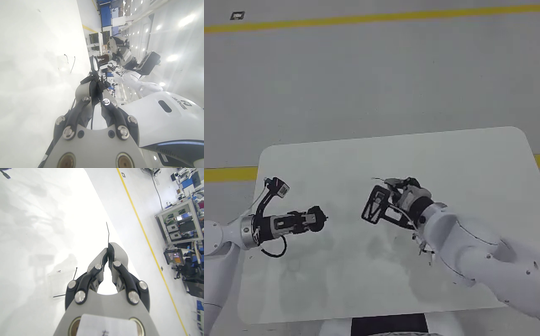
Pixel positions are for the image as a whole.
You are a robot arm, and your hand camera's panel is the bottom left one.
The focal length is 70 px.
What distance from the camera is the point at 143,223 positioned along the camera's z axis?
82.56 inches

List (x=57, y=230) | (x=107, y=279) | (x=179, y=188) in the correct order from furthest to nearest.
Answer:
1. (x=179, y=188)
2. (x=107, y=279)
3. (x=57, y=230)

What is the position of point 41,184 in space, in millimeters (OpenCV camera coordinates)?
(-281, -265, 299)

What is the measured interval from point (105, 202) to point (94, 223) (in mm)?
1242

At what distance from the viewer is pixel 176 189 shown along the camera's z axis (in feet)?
14.550

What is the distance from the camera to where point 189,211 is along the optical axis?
207.6 cm

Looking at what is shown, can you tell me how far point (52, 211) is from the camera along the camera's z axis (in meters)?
0.304

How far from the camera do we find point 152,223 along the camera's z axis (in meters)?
2.450

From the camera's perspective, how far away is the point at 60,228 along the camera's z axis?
30.9 cm

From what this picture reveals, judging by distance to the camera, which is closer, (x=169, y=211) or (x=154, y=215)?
(x=169, y=211)

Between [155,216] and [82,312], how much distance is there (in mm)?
3366

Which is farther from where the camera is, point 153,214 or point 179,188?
point 179,188

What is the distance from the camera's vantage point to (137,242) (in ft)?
5.878

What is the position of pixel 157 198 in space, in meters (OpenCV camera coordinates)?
(2.106, -2.043, 3.029)

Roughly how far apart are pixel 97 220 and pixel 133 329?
0.444 m

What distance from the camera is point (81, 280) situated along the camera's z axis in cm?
7.2

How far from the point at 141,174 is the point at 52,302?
3800 mm

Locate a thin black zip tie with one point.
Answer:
[108,231]
